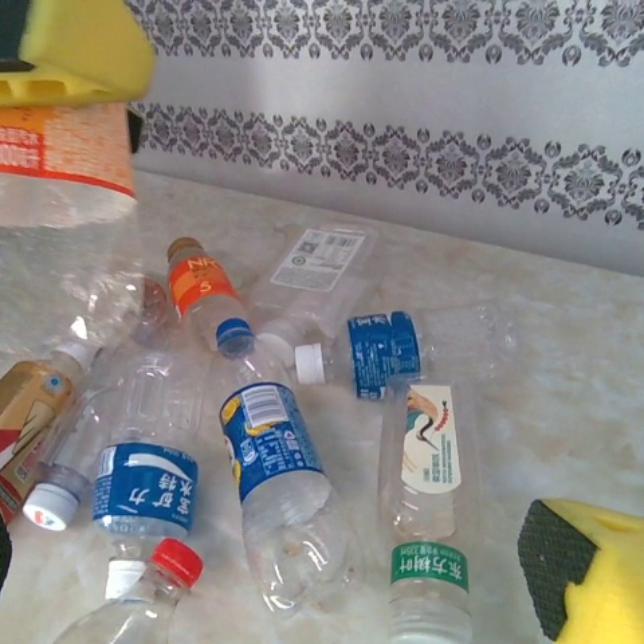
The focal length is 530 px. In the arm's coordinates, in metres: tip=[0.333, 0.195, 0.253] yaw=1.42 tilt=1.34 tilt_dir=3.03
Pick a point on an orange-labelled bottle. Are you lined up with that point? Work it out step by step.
Orange-labelled bottle: at (22, 201)
Spot straight below the gripper: below the image
Error right in the image ≈ -0.061 m
Error up in the image ≈ 0.083 m
Image right, in the arm's axes = (cos(yaw), sin(yaw)) = (cos(1.42), sin(1.42)) = (0.150, 0.989)
Image up, in the arm's axes = (-sin(yaw), cos(yaw)) = (-0.989, 0.150)
Move = error right × image right + error up × image up = -0.061 × (0.150, 0.989) + 0.083 × (-0.989, 0.150) = (-0.091, -0.048) m
New position = tip + move = (0.333, 0.195) + (-0.091, -0.048) = (0.242, 0.147) m
Distance to move = √((-0.091)² + (-0.048)²) = 0.103 m
Lined up (within 0.02 m)? 0.103 ≥ 0.02, so no
